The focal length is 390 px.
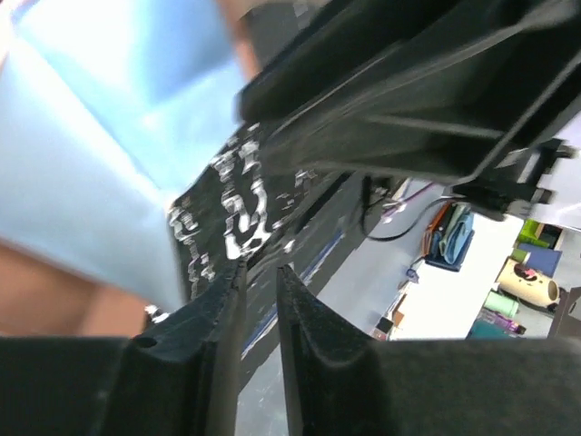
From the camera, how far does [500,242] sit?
101.27 inches

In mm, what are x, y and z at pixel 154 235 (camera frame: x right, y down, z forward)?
(-67, 9, 188)

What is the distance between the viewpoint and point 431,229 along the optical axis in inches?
32.09

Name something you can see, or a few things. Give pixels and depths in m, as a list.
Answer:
- blue panel (42, 173): 0.129 m

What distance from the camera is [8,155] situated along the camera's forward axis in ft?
0.386

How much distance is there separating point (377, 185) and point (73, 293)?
33.3cm

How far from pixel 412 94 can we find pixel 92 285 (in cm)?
15.1

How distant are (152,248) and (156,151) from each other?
0.052 m

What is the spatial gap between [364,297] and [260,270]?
36.2 centimetres

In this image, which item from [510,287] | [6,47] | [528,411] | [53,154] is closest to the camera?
[528,411]

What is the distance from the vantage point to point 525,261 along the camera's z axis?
2846mm

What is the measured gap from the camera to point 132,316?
20.3cm

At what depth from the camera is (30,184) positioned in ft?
0.416

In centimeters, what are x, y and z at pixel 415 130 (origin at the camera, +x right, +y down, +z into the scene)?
(4.4, -3.1, 14.1)

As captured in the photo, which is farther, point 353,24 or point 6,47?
point 353,24

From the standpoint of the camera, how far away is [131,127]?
14.9 cm

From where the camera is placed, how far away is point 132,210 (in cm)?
16.7

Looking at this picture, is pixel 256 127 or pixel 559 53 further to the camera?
pixel 256 127
